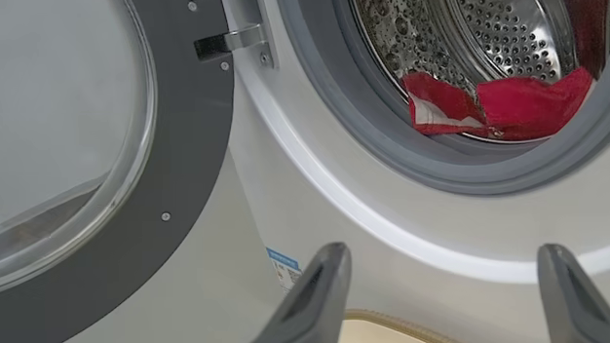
So how far is the clothes near (502, 102) from the door hinge near (229, 0)? Use centimetres. Format: JSON
=> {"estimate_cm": 25.3}
What's the depth of the clothes near (502, 102) in this frame? Use centimetres. Format: JSON
=> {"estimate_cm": 40.5}
Give me the range from the camera to the surface at (572, 4). Use centimetres. Format: JSON
=> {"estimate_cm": 59.1}
I'd like the distance from the camera to the door hinge near (229, 0). Use centimetres. Format: JSON
=> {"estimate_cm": 47.1}
need distance the surface at (420, 111) to the surface at (296, 243)
Use centimetres. Format: JSON
=> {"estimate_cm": 21.9}
How much distance separates the camera from the surface at (296, 243)? Use centimetres. Format: JSON
=> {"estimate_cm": 57.1}
I'm trying to figure out if the surface at (565, 57) or the surface at (95, 98) is closer to the camera. Which? Format: JSON
=> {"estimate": "surface at (95, 98)"}
